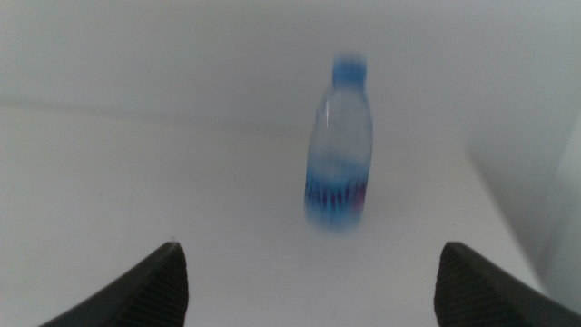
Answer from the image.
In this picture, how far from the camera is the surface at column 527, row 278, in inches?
15.0 in.

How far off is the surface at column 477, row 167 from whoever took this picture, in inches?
24.8 in.

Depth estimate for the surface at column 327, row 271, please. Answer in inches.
14.6 in.

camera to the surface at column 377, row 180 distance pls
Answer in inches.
20.6 in.

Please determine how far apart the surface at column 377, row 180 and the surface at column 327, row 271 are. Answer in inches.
7.4 in.

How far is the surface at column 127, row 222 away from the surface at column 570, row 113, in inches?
23.2 in.

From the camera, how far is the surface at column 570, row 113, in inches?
22.6 in.

